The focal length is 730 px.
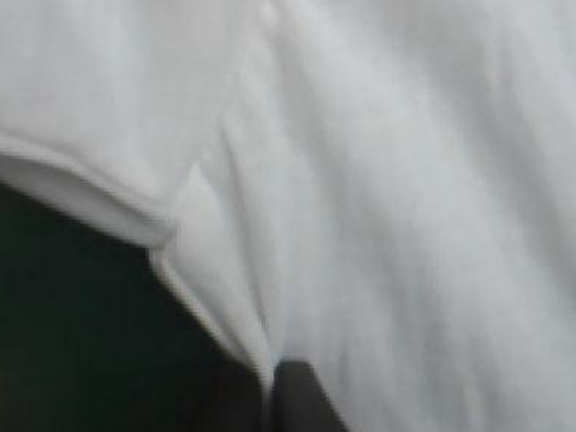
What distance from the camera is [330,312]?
116 millimetres

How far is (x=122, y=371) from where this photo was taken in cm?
11.7

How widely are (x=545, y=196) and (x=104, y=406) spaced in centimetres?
7.7

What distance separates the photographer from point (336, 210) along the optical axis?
11.2 cm

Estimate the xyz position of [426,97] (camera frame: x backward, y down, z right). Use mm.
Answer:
(-111, -18, 21)

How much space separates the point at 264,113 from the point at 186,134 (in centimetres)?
1.2

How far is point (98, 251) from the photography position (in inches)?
4.42

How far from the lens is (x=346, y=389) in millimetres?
119

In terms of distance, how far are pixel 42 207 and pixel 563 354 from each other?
8.6 centimetres

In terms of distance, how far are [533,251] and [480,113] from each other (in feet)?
0.078

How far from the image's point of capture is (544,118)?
112 millimetres

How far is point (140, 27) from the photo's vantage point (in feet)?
0.343

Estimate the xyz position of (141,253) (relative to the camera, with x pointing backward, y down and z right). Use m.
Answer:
(-0.113, 0.006, -0.023)

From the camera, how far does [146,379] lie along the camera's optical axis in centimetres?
11.8

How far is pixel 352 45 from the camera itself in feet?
0.356

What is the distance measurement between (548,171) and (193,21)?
0.190ft

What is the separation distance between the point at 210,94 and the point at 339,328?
4.2cm

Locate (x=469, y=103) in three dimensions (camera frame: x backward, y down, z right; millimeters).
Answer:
(-112, -17, 27)
